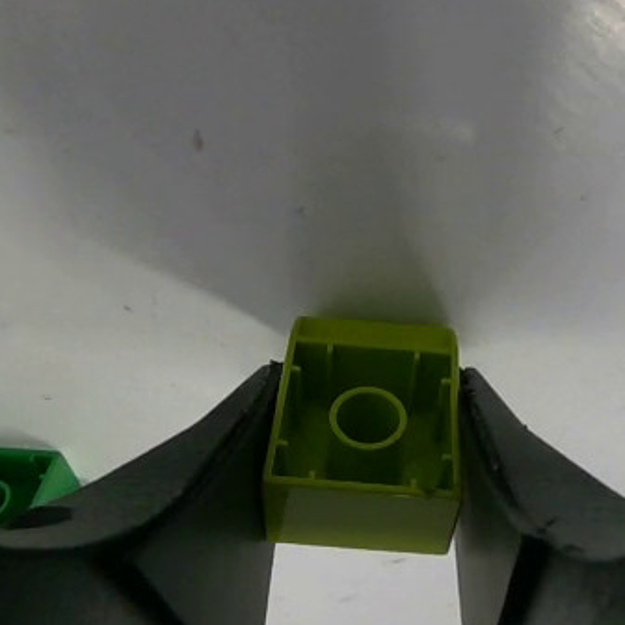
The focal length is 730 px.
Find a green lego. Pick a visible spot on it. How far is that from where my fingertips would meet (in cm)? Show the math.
Where the fingertips would meet: pixel (370, 381), depth ≈ 14.9 cm
Green lego: pixel (361, 462), depth ≈ 12.3 cm
Forward = object depth - fingertip depth = 12.3 - 14.9 = -2.6 cm
Right of the fingertips ≈ 0.0 cm
Down from the fingertips ≈ 1.1 cm
Distance = √(forward² + right² + down²) = √((-2.6)² + 0.0² + 1.1²) = 2.8 cm
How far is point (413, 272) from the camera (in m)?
0.144
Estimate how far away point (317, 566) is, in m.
0.246
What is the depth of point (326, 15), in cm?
10.8
